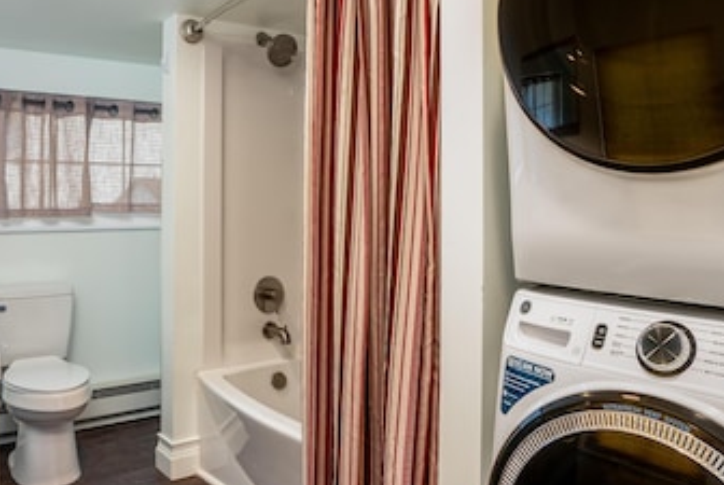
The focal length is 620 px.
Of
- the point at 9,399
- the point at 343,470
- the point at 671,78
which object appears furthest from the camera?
the point at 9,399

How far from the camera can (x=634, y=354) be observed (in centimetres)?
110

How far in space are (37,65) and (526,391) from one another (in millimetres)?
3179

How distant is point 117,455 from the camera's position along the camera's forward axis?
10.1 ft

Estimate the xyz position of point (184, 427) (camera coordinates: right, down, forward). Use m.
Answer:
(-0.82, 0.84, 2.85)

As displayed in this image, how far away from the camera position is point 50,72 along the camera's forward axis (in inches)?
129

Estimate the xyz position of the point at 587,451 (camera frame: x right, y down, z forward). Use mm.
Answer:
(369, 344, 1134)

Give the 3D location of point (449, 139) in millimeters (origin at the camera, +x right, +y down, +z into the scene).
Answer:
(200, -248, 1489)

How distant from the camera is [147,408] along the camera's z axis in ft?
12.2

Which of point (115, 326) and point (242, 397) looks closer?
point (242, 397)

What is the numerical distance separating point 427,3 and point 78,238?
2.66m

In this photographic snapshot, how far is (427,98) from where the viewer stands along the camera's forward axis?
5.15 ft

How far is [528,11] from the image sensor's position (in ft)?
3.95

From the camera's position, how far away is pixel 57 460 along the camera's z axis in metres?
2.73

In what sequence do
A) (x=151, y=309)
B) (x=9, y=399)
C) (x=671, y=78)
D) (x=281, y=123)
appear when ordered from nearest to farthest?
(x=671, y=78), (x=9, y=399), (x=281, y=123), (x=151, y=309)

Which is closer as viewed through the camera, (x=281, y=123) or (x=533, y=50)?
(x=533, y=50)

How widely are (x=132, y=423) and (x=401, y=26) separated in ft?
9.51

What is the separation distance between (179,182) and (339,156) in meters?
1.22

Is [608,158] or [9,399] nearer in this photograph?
[608,158]

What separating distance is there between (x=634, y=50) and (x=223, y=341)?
7.73 ft

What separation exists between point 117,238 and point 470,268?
8.91ft

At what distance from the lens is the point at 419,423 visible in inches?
63.9

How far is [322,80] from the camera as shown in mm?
1868
